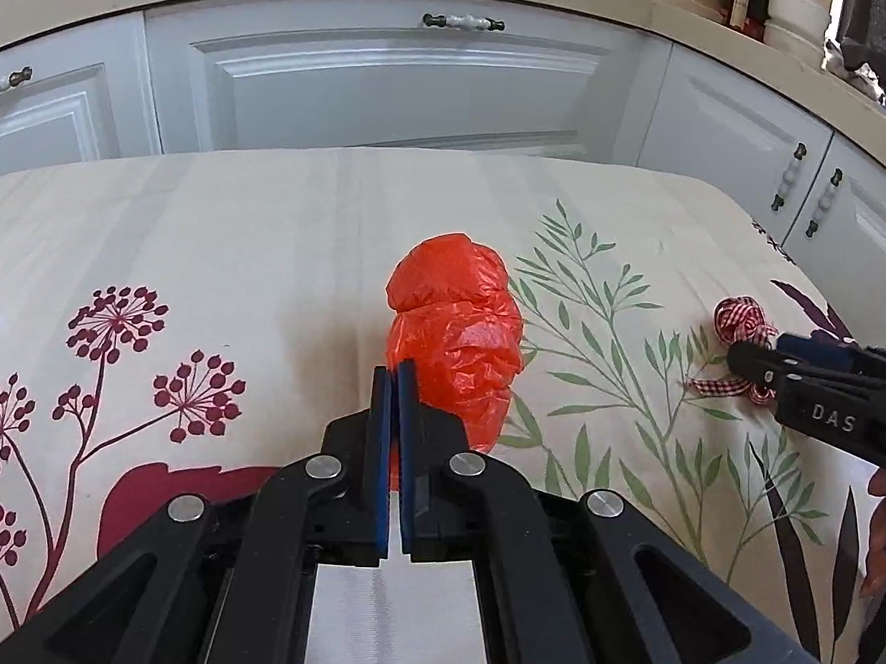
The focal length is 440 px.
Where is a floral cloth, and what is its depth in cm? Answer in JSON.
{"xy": [105, 339], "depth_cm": 17.5}
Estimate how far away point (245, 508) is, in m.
0.074
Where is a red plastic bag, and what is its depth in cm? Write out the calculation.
Pixel: (460, 324)
Edges: (388, 342), (519, 342)
Size in the image = 519 - 388 = 131 px
Physical size ≈ 4.1 cm
Distance from the camera = focal length * physical size / size in the image = 440 * 4.1 / 131 = 13.8 cm
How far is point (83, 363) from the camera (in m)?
0.163
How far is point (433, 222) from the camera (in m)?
0.266
